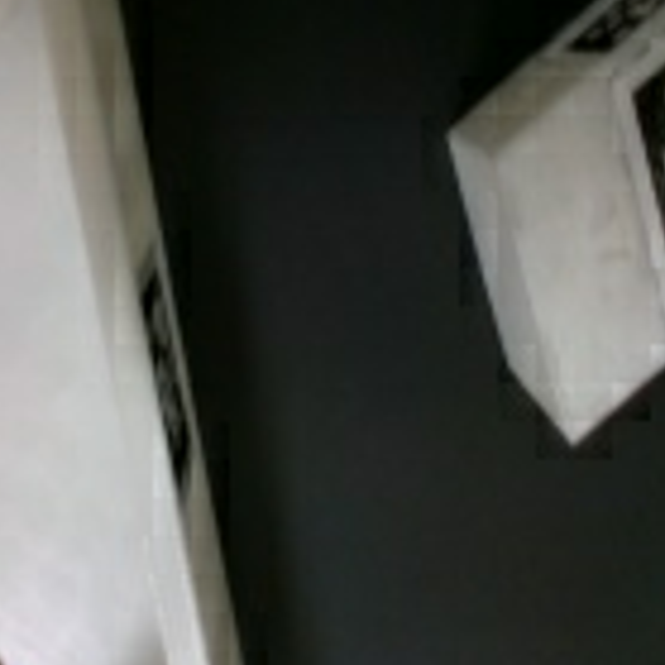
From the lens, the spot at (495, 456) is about 15.7 centimeters away.
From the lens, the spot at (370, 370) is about 15.2 centimeters away.
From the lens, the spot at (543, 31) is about 14.8 centimeters away.
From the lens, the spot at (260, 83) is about 14.3 centimeters away.
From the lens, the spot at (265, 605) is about 15.6 centimeters away.
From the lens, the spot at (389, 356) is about 15.2 centimeters away.
